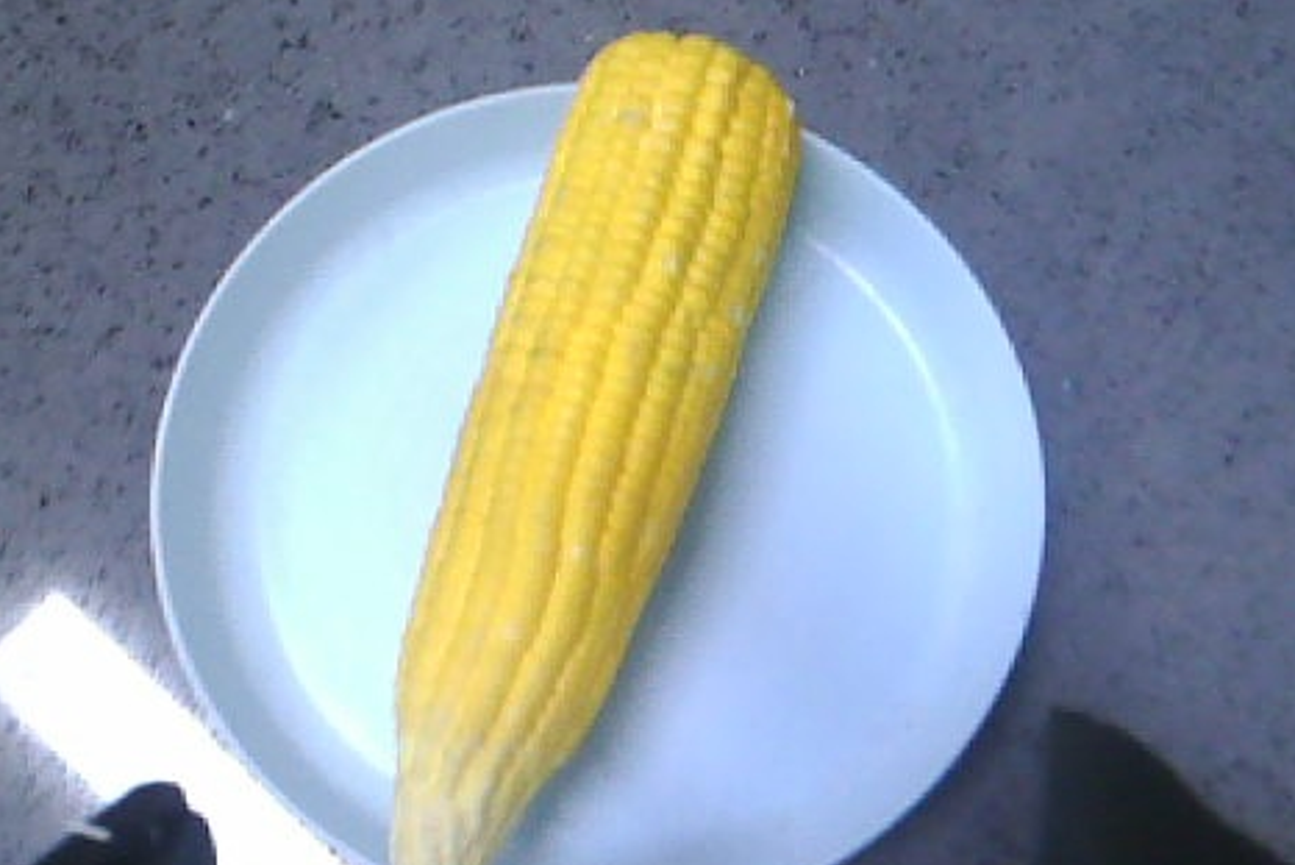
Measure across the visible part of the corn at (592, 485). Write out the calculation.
True size ≈ 4.6 cm
Endpoints: (459, 439), (682, 517)
Size in pixels = √((682 − 459)² + (517 − 439)²) = 236 px
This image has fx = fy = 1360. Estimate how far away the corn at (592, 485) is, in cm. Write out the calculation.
Depth = focal length × true size ÷ size in pixels = 1360 × 4.6 ÷ 236 = 26.5 cm
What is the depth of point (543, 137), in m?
0.314
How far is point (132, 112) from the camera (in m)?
0.329
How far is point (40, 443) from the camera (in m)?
0.310
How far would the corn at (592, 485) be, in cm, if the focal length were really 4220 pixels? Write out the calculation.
Depth = focal length × true size ÷ size in pixels = 4220 × 4.6 ÷ 236 = 82.3 cm
